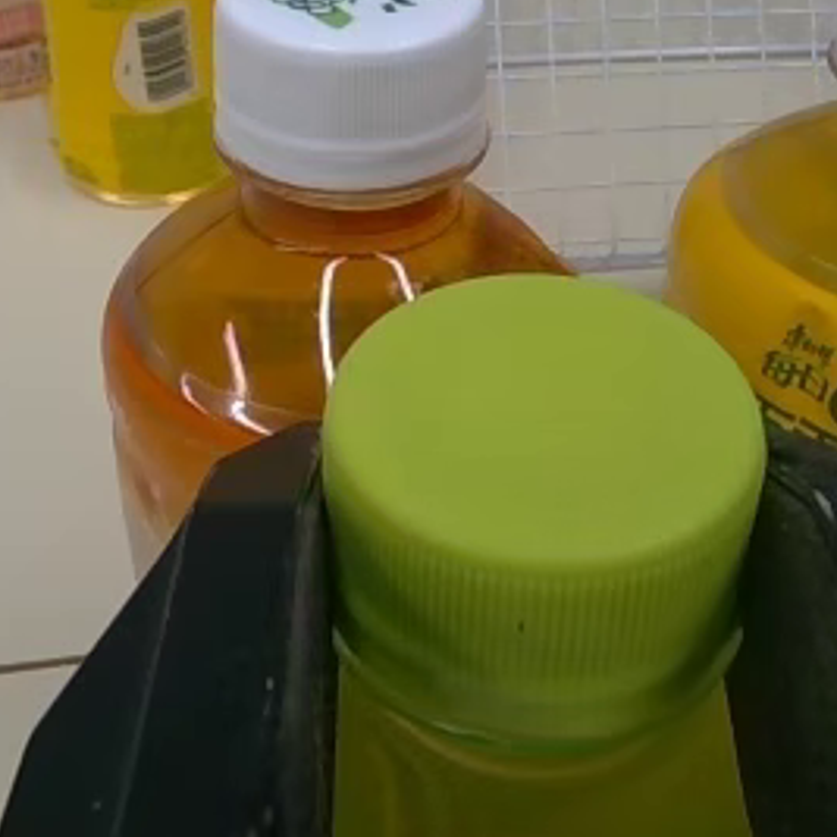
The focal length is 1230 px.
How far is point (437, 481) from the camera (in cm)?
8.0
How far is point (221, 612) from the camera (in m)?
0.069
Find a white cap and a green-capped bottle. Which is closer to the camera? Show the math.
White cap: pixel (352, 42), depth ≈ 11.3 cm
Green-capped bottle: pixel (547, 449), depth ≈ 8.3 cm
Depths: 8.3 < 11.3
Closer: green-capped bottle
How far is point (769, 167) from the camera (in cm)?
16.3
